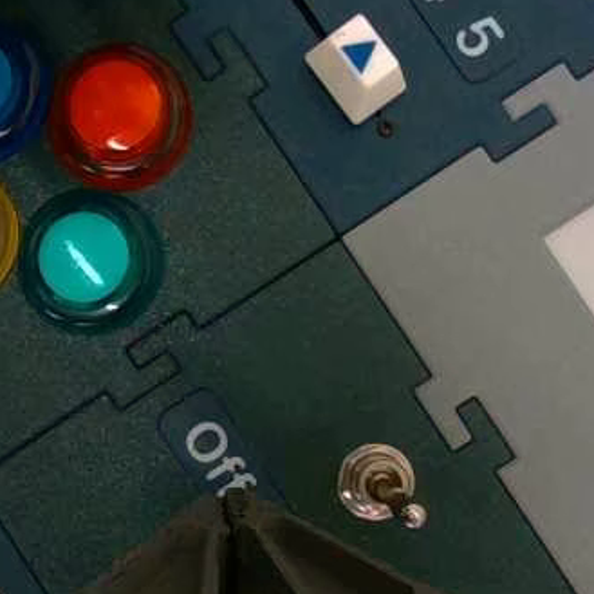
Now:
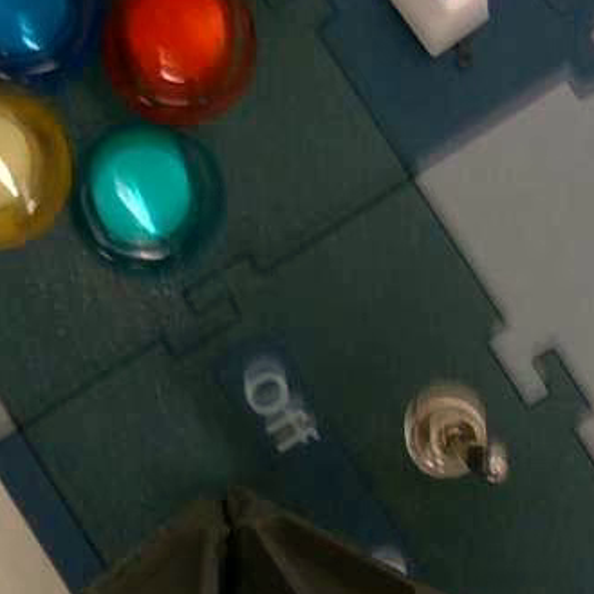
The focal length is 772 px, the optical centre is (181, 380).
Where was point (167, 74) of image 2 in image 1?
[109, 143]
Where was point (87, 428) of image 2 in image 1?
[37, 477]
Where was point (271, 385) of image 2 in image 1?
[210, 434]
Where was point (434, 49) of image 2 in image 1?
[355, 118]
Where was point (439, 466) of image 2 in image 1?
[368, 509]
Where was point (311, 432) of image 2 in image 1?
[248, 477]
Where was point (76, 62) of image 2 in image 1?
[24, 133]
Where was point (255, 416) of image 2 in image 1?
[195, 463]
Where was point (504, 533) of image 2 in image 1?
[433, 572]
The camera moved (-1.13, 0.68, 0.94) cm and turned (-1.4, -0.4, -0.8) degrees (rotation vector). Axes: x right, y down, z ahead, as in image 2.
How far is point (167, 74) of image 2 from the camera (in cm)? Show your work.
Match in image 1: (109, 143)
Lens distortion: small
Without the rotation = (109, 143) rotated by (1.4, 0.4, 0.8) degrees = (117, 121)
Disparity in x = 117 - 167 = -50 px
Pixels from centre = 117 - 181 = -64 px
Depth = (focal length * move right - pixels from centre * move ahead) / disparity = (772 * (-1.13) - (-64) * 0.94) / (-50) = (-872.36 - (-60.16)) / (-50) = -812.2 / (-50) = 16.2 cm
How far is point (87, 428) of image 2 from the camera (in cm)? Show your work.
Match in image 1: (37, 477)
Lens distortion: small
Without the rotation = (37, 477) rotated by (1.4, 0.4, 0.8) degrees = (42, 456)
Disparity in x = 42 - 87 = -45 px
Pixels from centre = 42 - 181 = -139 px
Depth = (focal length * move right - pixels from centre * move ahead) / disparity = (772 * (-1.13) - (-139) * 0.94) / (-45) = (-872.36 - (-130.66)) / (-45) = -741.7 / (-45) = 16.5 cm
